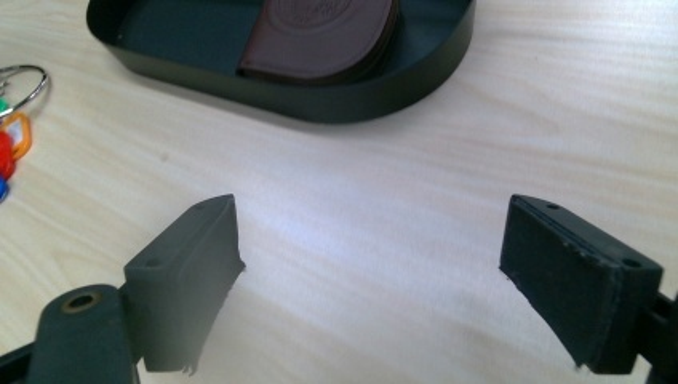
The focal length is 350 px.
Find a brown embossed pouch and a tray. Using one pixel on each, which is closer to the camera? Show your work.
Brown embossed pouch: pixel (319, 40), depth ≈ 19.0 cm
Tray: pixel (175, 39), depth ≈ 27.4 cm
Compare the depths: 19.0 < 27.4
Closer to the camera: brown embossed pouch
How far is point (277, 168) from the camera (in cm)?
19.5
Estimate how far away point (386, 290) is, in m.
0.15
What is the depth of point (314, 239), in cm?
17.1
